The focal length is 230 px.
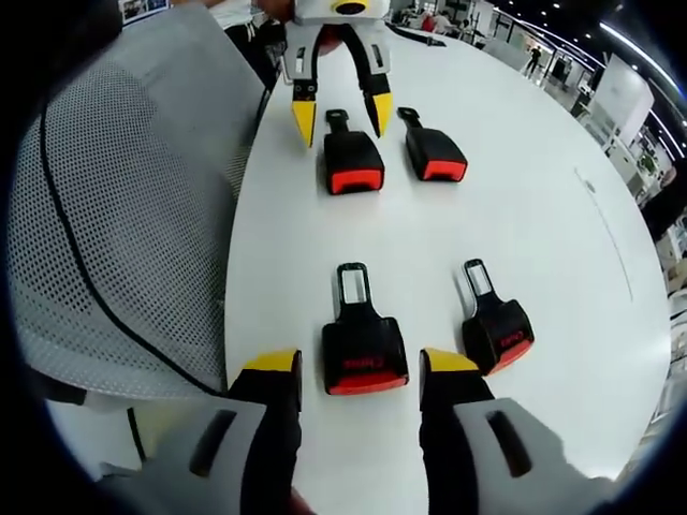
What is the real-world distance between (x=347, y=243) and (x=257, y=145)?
181 millimetres

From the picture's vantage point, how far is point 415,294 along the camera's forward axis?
0.164 metres

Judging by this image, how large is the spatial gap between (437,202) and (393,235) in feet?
0.213

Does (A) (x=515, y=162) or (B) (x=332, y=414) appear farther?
(A) (x=515, y=162)

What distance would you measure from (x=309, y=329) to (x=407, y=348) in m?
0.069

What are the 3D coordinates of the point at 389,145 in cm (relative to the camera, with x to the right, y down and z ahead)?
(4.6, -13.4, 24.5)

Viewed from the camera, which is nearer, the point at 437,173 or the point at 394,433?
the point at 394,433

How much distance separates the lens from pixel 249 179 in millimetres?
213

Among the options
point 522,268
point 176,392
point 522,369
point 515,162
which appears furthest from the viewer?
point 515,162

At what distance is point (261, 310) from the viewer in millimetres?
153

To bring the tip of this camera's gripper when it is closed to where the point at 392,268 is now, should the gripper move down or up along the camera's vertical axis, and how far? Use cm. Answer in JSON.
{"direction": "up", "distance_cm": 5.4}

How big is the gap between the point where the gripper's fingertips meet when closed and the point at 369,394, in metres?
0.030

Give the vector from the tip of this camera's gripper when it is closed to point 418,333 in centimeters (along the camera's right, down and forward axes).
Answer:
(4.4, -0.8, 2.5)

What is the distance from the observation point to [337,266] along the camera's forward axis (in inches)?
6.78

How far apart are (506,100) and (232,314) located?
2.363 ft

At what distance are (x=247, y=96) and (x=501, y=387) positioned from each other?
47.3 centimetres

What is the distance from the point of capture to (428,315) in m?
0.157

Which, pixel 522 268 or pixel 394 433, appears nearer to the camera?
pixel 394 433

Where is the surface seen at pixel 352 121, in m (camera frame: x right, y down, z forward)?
(0.003, -0.183, 0.267)

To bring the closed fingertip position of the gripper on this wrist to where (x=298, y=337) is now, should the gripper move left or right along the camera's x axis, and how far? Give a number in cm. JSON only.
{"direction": "left", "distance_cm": 3.9}

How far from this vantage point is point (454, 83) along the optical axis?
37.8cm

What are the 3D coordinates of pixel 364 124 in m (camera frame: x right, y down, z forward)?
(0.018, -0.176, 0.264)

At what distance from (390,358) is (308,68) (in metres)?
0.239

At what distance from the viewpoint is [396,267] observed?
0.571 ft

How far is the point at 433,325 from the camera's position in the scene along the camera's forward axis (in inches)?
6.05

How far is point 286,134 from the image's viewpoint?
252 mm

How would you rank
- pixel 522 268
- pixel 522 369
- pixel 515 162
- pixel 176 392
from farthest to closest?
pixel 515 162 > pixel 522 268 > pixel 522 369 > pixel 176 392
